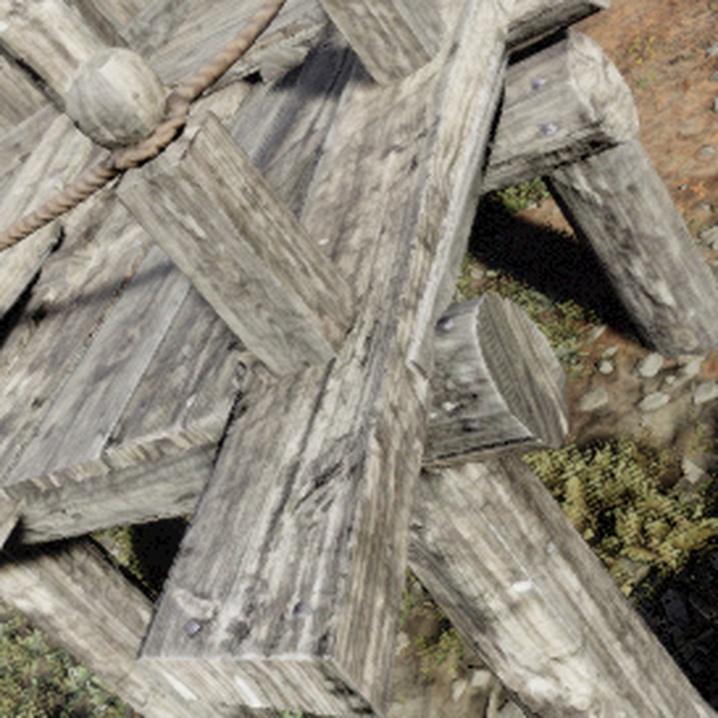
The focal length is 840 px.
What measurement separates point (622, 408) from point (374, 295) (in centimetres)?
311

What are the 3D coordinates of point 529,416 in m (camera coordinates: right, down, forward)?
(0.31, 0.10, 1.73)

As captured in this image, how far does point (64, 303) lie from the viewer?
11.1ft

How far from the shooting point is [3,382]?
10.5ft

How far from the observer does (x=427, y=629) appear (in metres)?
4.53

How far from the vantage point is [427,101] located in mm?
2324

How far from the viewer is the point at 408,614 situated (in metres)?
4.65

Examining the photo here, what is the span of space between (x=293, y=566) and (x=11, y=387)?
6.66 ft

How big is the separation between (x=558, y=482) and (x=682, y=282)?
1.15 meters

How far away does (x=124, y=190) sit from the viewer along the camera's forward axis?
5.47ft

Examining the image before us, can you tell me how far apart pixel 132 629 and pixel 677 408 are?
2806 millimetres

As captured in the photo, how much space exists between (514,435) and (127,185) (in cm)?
91

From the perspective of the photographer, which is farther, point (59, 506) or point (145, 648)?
point (59, 506)

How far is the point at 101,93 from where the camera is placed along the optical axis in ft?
5.00

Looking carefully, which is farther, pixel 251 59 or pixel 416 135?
pixel 251 59

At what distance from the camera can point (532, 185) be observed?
6235mm

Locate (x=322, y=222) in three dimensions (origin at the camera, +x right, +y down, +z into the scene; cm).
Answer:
(-11, -38, 229)

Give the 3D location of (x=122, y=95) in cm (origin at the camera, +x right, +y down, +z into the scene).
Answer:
(-46, -51, 153)

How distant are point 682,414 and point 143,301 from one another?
2806 mm

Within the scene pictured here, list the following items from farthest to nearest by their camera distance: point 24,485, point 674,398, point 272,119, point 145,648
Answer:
point 674,398 > point 272,119 > point 24,485 > point 145,648

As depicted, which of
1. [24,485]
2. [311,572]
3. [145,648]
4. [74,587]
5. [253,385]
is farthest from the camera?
[74,587]

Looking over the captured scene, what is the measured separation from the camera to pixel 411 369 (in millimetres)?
1732

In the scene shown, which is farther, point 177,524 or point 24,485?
point 177,524
